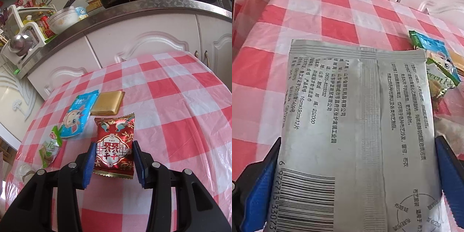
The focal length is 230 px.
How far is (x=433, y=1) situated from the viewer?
501 mm

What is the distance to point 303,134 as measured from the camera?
0.111m

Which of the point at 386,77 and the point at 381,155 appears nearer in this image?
the point at 381,155

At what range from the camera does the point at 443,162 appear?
0.101m

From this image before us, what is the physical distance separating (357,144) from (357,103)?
2.4 cm

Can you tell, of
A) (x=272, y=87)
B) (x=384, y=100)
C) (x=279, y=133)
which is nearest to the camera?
(x=384, y=100)

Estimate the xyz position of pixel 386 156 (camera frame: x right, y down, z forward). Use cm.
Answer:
(1.9, 2.0, 10.8)

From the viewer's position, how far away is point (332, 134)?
113 millimetres

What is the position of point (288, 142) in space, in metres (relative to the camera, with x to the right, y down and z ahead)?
(-0.029, 0.013, 0.108)

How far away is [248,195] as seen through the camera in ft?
0.247

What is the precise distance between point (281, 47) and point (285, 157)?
0.177 meters

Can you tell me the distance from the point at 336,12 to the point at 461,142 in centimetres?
27.6

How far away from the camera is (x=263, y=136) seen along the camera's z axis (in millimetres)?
173

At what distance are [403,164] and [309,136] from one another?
47mm

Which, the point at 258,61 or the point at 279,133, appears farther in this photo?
the point at 258,61

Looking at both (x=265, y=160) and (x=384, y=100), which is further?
(x=384, y=100)

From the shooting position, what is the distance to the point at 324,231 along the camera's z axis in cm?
8.8

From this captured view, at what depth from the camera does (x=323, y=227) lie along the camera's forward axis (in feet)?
0.292

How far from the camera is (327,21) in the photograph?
0.317 metres

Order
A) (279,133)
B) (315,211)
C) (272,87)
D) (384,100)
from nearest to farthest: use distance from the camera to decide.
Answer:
(315,211) → (384,100) → (279,133) → (272,87)

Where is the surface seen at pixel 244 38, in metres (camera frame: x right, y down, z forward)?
(-0.260, -0.182, 0.497)

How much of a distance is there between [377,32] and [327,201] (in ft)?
1.015
